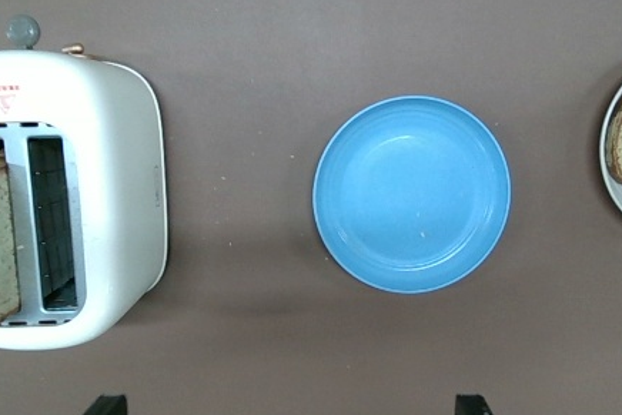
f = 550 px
Sweeping your eyes across from the right edge, would the toaster be seen after or before the midpoint?
A. before
B. after
B
Should a rope on the toaster be pulled leftwards to centre it in the frame?
A. yes
B. no
B
